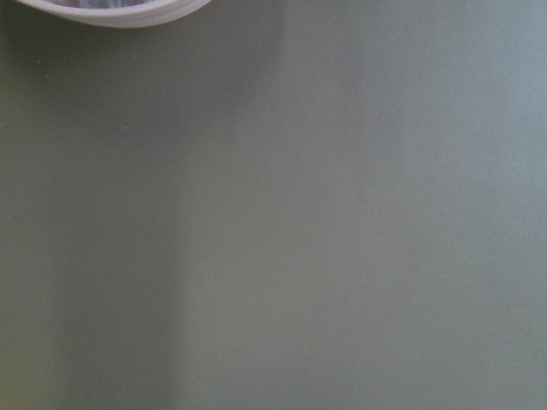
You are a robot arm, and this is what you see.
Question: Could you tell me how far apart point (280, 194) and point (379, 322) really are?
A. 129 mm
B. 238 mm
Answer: A

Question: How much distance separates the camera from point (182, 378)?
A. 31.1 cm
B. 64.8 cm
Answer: A

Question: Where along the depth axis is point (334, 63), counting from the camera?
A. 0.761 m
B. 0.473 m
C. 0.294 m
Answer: C

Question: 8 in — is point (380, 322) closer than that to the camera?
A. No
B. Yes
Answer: A

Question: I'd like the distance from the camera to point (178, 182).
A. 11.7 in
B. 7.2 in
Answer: A

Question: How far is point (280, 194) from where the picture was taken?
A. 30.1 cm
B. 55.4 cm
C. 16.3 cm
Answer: A

